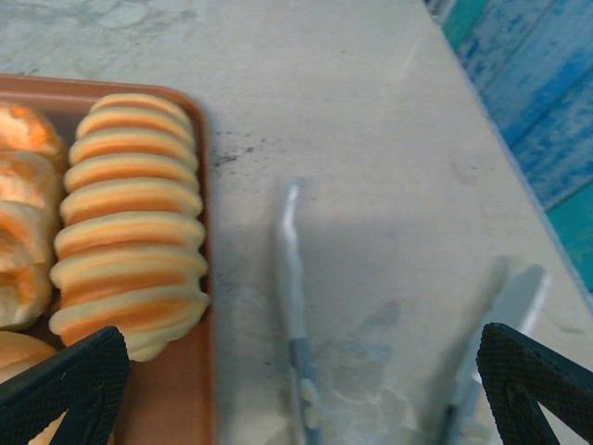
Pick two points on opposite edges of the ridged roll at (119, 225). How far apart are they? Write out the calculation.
Actual size: about 6.2 cm
Opposite edges: (64, 224), (203, 229)
Apparent size = sqrt((203 - 64)^2 + (229 - 224)^2) = 139 px
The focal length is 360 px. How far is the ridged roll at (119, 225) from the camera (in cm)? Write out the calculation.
Distance from the camera = focal length * actual size / apparent size = 360 * 6.2 / 139 = 16.1 cm
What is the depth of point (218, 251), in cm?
21.0
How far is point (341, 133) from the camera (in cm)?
27.9
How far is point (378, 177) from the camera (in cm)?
26.6
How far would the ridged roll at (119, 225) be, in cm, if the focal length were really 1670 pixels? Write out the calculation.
Distance from the camera = focal length * actual size / apparent size = 1670 * 6.2 / 139 = 74.5 cm
